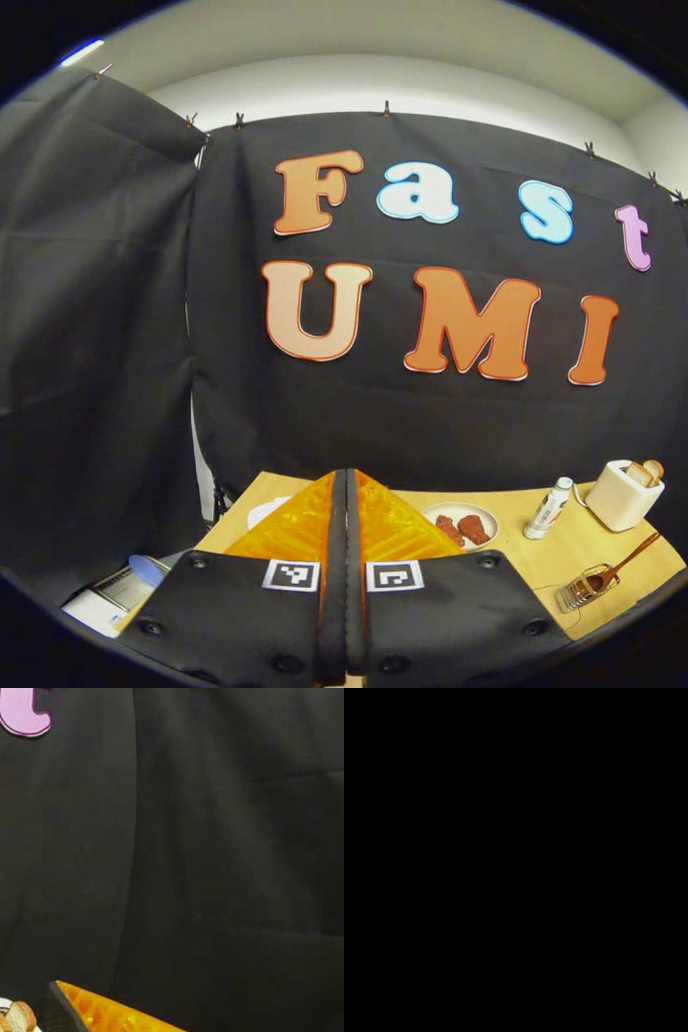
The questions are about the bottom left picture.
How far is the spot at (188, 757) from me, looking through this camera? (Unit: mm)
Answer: The z-distance from the camera to the spot at (188, 757) is 1018 millimeters.
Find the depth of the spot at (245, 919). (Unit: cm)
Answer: Looking through the camera, the spot at (245, 919) is about 87.3 centimeters away.
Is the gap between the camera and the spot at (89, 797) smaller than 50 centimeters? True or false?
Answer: False.
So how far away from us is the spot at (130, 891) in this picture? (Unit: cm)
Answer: The estimated depth of the spot at (130, 891) from the camera is 107.5 centimeters.
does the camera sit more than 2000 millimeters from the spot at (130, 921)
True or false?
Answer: False.
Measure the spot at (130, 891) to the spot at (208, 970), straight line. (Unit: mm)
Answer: distance from the spot at (130, 891) to the spot at (208, 970) is roughly 351 millimeters
